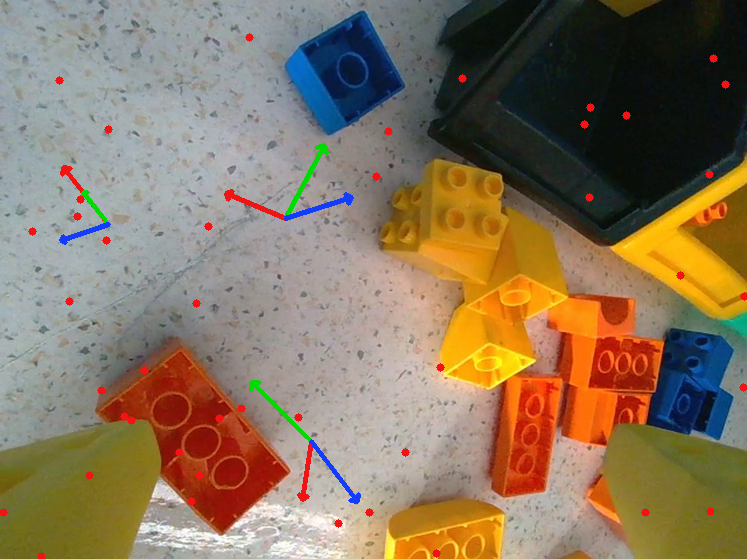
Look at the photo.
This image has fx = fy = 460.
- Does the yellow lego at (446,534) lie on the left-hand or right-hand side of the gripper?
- I'd say right.
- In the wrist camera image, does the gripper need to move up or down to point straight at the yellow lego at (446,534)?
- Move down in the image.
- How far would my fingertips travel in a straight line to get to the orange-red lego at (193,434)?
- My estimate: 91 mm.
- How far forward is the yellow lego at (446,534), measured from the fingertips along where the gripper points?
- 67 mm in the pointing direction.
